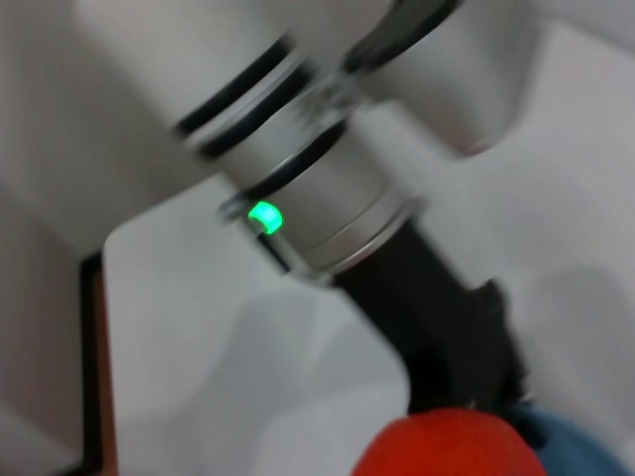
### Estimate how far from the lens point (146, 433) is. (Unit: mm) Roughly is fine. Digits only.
452

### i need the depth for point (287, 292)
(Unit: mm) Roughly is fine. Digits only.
492

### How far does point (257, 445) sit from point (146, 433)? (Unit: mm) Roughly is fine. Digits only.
98

